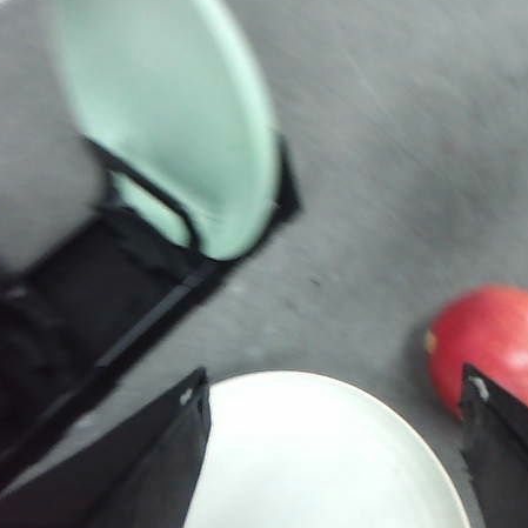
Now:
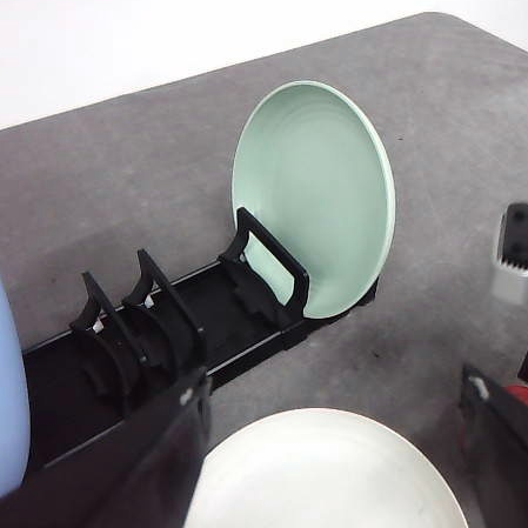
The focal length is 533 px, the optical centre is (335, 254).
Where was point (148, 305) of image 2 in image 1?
[17, 294]
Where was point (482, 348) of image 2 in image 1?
[445, 239]
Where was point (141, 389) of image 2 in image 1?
[20, 408]
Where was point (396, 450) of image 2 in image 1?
[350, 404]
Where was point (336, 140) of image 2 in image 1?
[170, 12]
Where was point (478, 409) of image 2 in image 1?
on the gripper
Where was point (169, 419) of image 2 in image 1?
on the gripper
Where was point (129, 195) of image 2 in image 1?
out of view
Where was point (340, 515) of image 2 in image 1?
[297, 498]
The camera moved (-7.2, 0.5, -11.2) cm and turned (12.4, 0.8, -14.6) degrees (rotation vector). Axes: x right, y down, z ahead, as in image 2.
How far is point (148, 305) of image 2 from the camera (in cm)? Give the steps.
Match in image 1: (17, 294)
Lens distortion: small
With the camera's turn undone = (17, 294) rotated by (-12.4, -0.8, 14.6) degrees = (-16, 326)
Parallax in x = -16 - 148 = -164 px
Pixels from centre = -16 - 335 = -351 px
Depth = (focal length × move right - pixels from centre × move ahead) / parallax = (533 × (-7.2) - (-351) × (-11.2)) / (-164) = (-3837.6 - 3931.2) / (-164) = -7768.8 / (-164) = 47.4 cm
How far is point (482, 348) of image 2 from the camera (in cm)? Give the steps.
Match in image 1: (445, 239)
Lens distortion: small
With the camera's turn undone = (445, 239) rotated by (-12.4, -0.8, 14.6) degrees = (425, 382)
Parallax in x = 425 - 482 = -57 px
Pixels from centre = 425 - 335 = 90 px
Depth = (focal length × move right - pixels from centre × move ahead) / parallax = (533 × (-7.2) - 90 × (-11.2)) / (-57) = (-3837.6 - (-1008)) / (-57) = -2829.6 / (-57) = 49.6 cm
